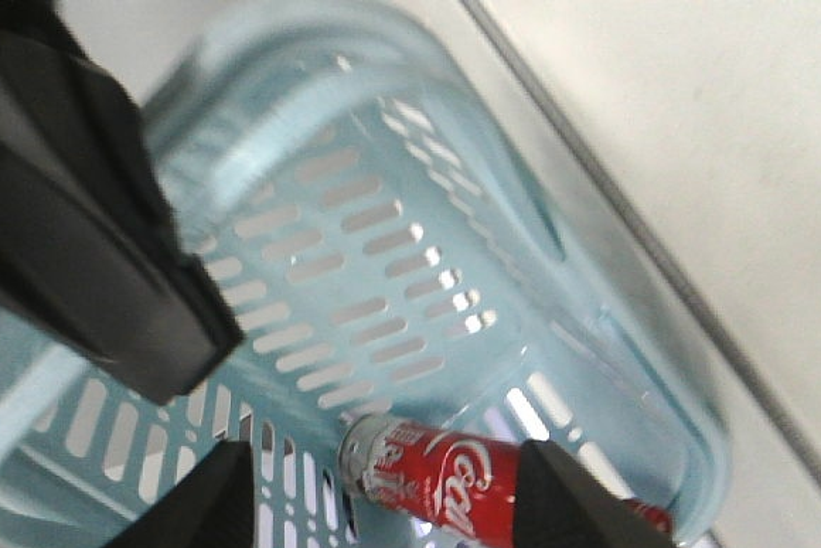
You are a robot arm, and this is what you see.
### The light blue slotted plastic basket at (399,272) within 24 in of the fingers' ends?
yes

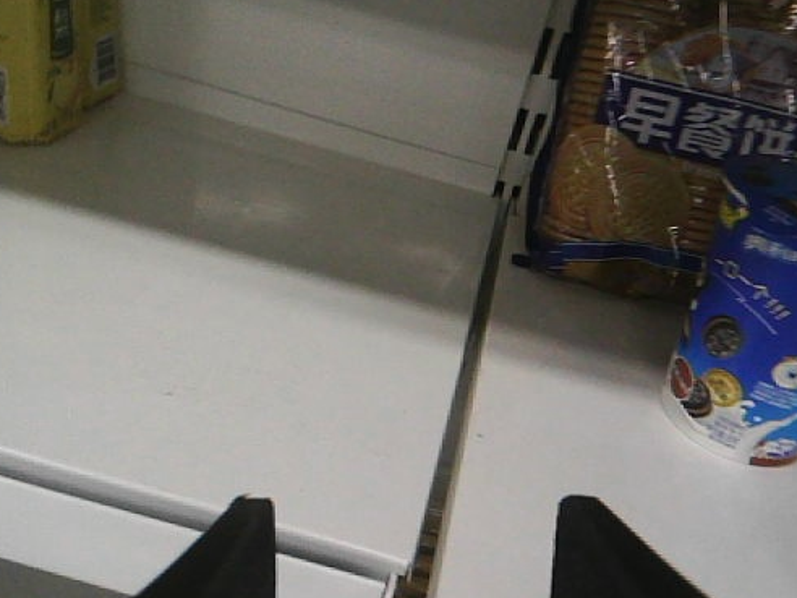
### The yellow label at (12,41) within 9.4 in of the fingers' ends?
no

